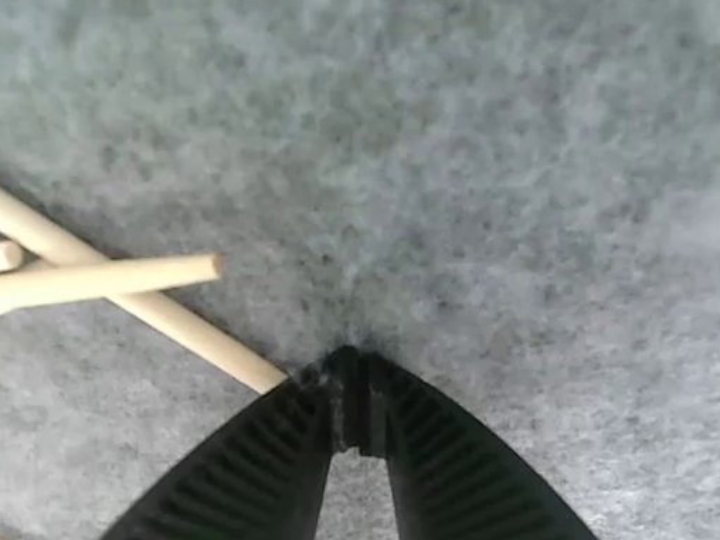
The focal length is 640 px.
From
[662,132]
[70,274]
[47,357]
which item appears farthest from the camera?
[47,357]

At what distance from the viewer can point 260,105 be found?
3.52 inches

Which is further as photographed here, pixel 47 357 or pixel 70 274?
pixel 47 357

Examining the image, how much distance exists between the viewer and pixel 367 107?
0.087 m

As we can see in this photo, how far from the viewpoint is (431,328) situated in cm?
10.9

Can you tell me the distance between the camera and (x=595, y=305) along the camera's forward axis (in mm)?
101

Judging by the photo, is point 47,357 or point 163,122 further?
point 47,357

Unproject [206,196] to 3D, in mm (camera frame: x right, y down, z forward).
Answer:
(-23, -11, 100)

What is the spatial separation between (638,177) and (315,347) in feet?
0.202

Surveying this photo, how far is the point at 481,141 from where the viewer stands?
0.286 feet

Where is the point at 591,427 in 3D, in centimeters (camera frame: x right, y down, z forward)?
(4.4, 3.0, 11.8)

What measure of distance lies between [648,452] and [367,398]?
0.057m

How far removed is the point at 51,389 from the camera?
0.443 feet

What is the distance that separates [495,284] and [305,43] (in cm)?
4.6

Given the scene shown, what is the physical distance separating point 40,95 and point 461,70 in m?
0.059

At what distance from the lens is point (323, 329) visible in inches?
4.46

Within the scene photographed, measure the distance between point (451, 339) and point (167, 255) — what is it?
0.050 meters

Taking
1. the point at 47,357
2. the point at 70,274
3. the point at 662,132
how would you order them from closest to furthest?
the point at 662,132, the point at 70,274, the point at 47,357

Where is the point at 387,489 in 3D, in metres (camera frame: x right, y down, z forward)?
(0.006, 0.047, 0.136)

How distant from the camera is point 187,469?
0.308 ft

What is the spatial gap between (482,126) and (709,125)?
0.096 feet

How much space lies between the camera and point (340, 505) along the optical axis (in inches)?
5.59

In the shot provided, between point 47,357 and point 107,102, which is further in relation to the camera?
point 47,357
